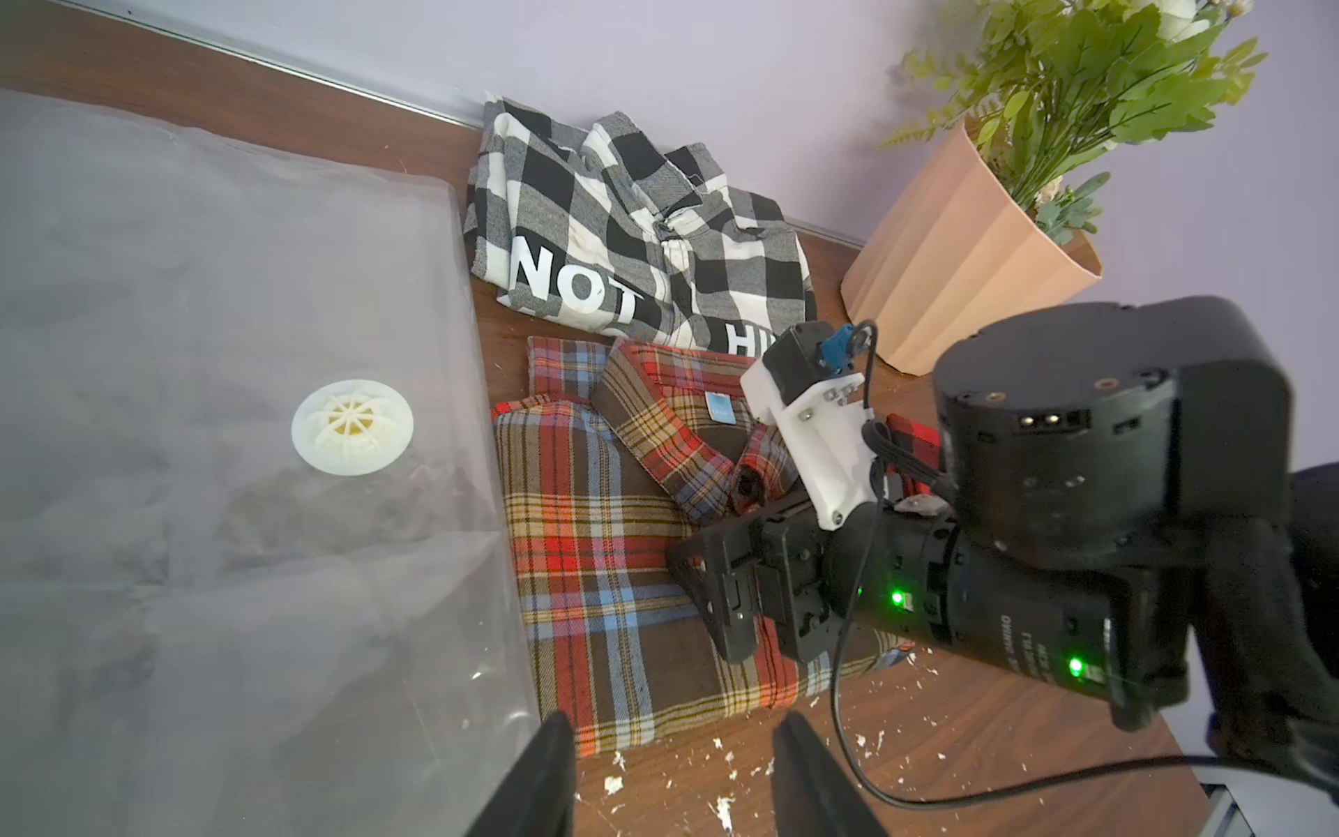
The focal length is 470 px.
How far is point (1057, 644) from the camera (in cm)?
15.0
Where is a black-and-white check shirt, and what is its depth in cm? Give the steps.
Pixel: (616, 239)
Opposite edges: (467, 196), (805, 259)
Size in pixels = sqrt((805 - 467)^2 + (259 - 196)^2) = 344 px
True size ≈ 28.6 cm
Distance = focal length * true size / size in pixels = 470 * 28.6 / 344 = 39.1 cm
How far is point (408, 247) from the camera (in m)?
0.303
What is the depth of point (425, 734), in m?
0.212
